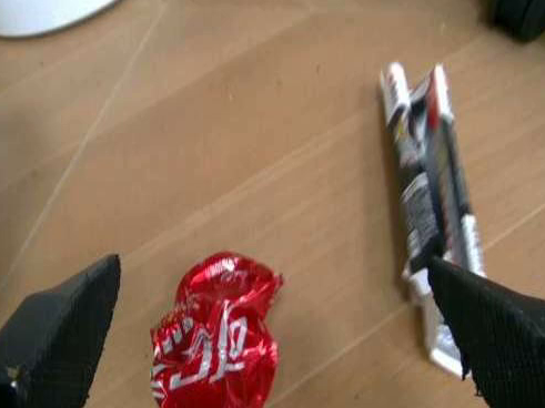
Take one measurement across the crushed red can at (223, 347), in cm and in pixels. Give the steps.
True size ≈ 7.8 cm
Endpoints: (152, 344), (278, 350)
Apparent size = √((278 - 152)² + (350 - 344)²) = 126 px
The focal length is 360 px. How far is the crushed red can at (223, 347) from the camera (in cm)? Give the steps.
Distance from the camera = focal length × true size / apparent size = 360 × 7.8 / 126 = 22.3 cm
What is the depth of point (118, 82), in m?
0.434
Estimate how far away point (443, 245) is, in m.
0.238
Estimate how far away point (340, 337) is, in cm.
25.8
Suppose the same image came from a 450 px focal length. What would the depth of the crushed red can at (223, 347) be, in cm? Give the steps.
Distance from the camera = focal length × true size / apparent size = 450 × 7.8 / 126 = 27.9 cm
